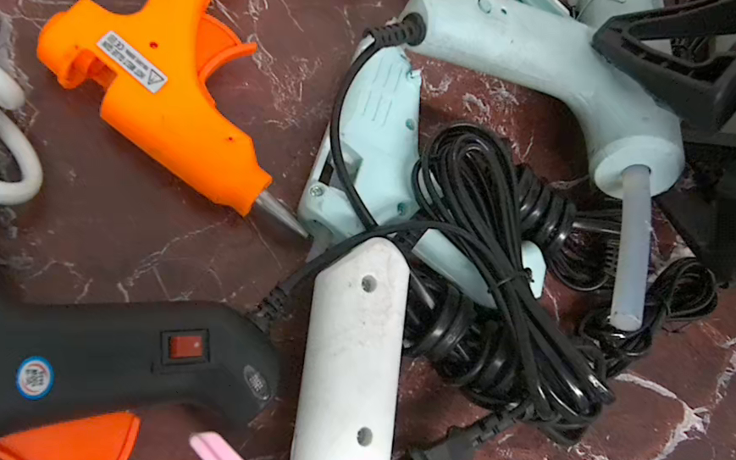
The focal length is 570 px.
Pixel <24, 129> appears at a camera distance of 21.6 centimeters.
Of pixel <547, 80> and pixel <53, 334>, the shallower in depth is pixel <53, 334>.
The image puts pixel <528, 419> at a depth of 24.0 centimeters.
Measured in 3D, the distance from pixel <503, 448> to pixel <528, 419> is 2.8 centimeters.
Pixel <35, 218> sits 20.9 centimeters from the camera.
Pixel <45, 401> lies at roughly 16.9 centimeters from the camera.
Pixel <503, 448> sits 26.0 centimeters from the camera.
